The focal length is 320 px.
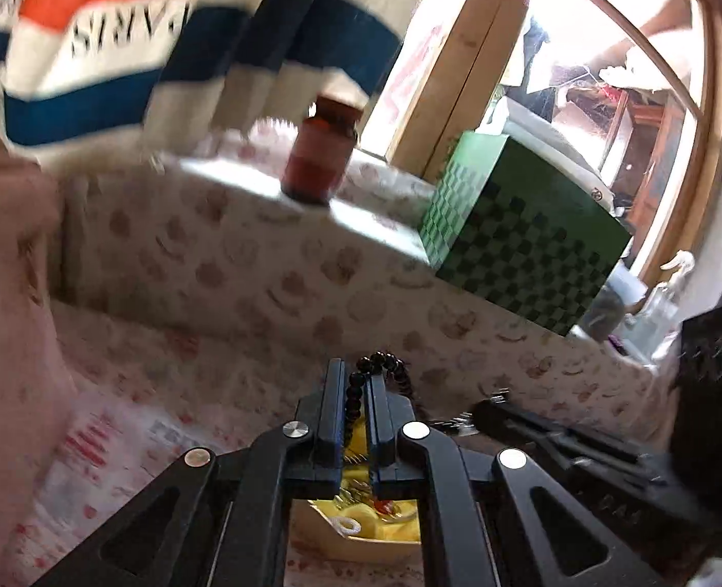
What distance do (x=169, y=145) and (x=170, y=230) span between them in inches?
4.66

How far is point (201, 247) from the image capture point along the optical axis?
275 millimetres

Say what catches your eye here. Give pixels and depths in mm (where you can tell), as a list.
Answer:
- brown bottle (319, 148): 255 mm
- green checkered box (522, 241): 237 mm
- black bead necklace (383, 362)

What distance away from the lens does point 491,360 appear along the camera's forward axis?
0.328 meters

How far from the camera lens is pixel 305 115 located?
23.7 cm

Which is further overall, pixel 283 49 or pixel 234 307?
pixel 234 307

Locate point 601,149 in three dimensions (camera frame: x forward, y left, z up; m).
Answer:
(0.809, -0.881, 0.512)

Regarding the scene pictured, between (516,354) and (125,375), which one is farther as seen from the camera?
(516,354)

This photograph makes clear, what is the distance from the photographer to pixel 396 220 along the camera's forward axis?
0.358 meters

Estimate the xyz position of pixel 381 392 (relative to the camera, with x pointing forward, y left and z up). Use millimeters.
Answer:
(98, -7, -32)

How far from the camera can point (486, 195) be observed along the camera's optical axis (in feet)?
0.726

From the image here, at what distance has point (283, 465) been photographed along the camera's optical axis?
0.219ft

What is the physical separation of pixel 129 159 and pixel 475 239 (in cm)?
33.2

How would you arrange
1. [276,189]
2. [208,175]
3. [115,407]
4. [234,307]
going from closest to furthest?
[115,407] → [208,175] → [276,189] → [234,307]

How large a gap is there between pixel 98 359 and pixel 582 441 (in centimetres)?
36.8

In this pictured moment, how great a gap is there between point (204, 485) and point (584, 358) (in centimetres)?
42.5

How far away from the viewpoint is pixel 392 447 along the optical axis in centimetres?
7.7

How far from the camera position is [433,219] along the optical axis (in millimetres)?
321
